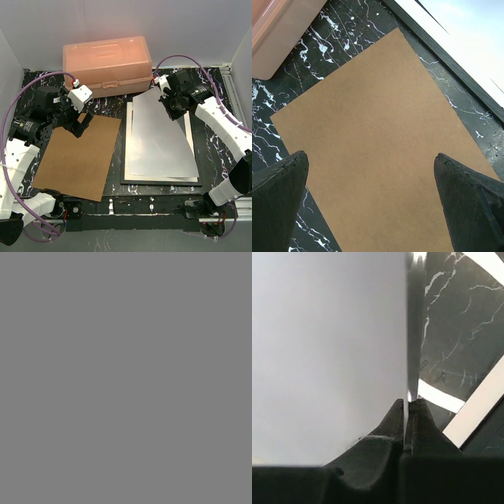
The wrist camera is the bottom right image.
1. How far is the spot at (414, 284) from me, looking through this camera?
A: 306 millimetres B: 623 millimetres C: 74 millimetres D: 150 millimetres
A: 306 millimetres
2. Give me the range from the camera to the spot at (258, 440).
A: 677 millimetres B: 359 millimetres
B: 359 millimetres
3. Measure the spot at (309, 284) to the spot at (455, 324), straight line.
A: 237 millimetres B: 130 millimetres
B: 130 millimetres
4. how far away is the spot at (455, 324) from the camera in this shot
A: 67 millimetres B: 311 millimetres C: 145 millimetres
B: 311 millimetres
5. What is the distance between the spot at (414, 284) and the spot at (437, 449), measured point to point?
A: 913 millimetres B: 468 millimetres C: 240 millimetres D: 1779 millimetres
C: 240 millimetres
